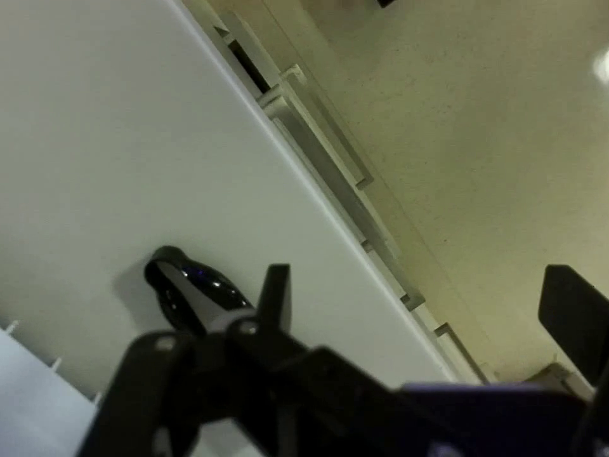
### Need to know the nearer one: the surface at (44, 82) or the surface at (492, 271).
The surface at (44, 82)

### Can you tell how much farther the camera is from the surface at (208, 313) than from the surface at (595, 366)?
Roughly 0.180 m

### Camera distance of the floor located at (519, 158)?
Roughly 1.083 m

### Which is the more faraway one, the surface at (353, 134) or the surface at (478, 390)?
The surface at (353, 134)

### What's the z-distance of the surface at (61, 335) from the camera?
Roughly 0.304 m

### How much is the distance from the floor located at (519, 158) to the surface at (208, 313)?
Roughly 0.992 m

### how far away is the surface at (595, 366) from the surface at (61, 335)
Roughly 0.297 m

